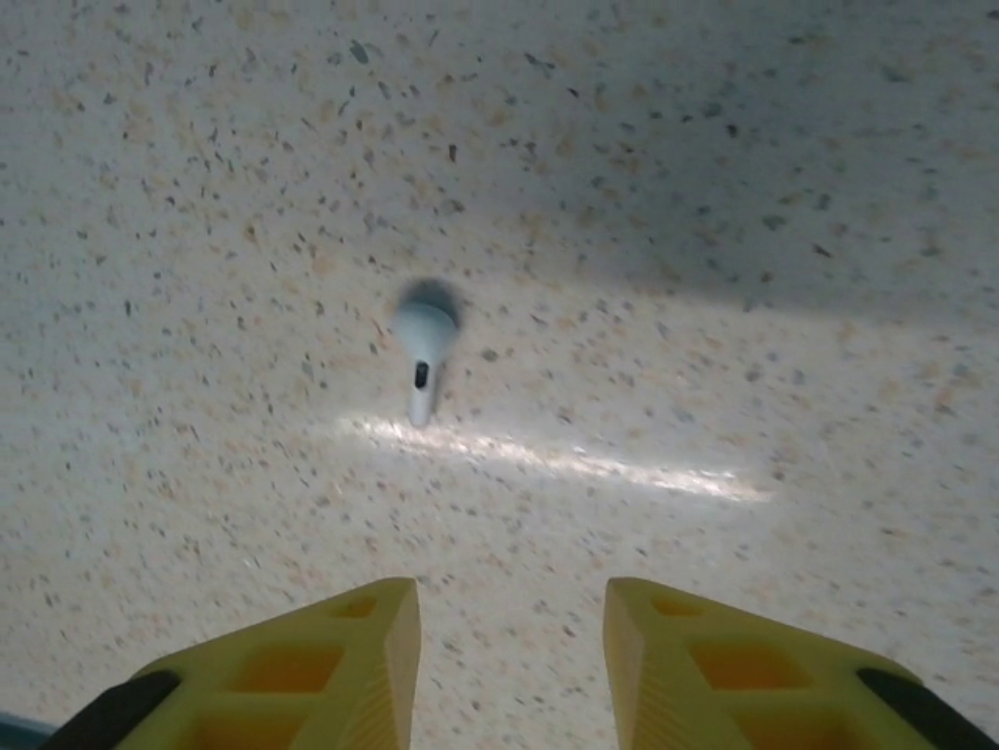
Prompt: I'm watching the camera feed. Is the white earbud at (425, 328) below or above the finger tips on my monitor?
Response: above

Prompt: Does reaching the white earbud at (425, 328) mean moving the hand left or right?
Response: left

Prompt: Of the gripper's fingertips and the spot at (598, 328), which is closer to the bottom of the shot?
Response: the gripper's fingertips

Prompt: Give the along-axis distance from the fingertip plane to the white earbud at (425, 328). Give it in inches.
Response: around 2.7 in

